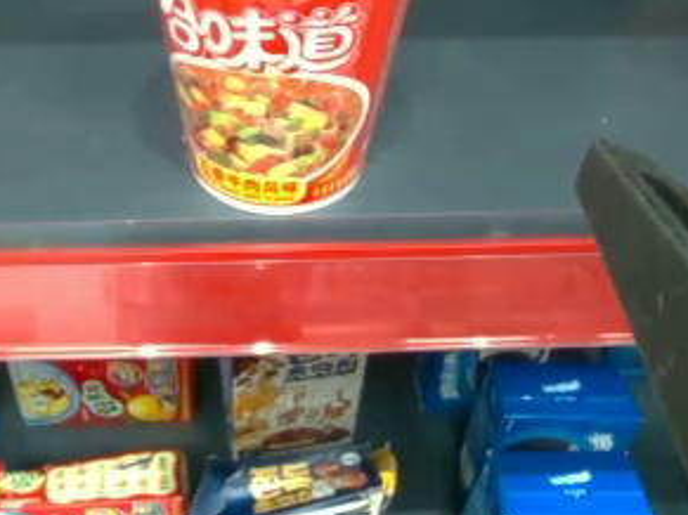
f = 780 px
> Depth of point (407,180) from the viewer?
Roughly 10.6 in.
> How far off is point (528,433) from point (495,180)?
Roughly 11.9 in.
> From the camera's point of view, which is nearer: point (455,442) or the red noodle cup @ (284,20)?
The red noodle cup @ (284,20).
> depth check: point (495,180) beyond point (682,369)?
Yes.
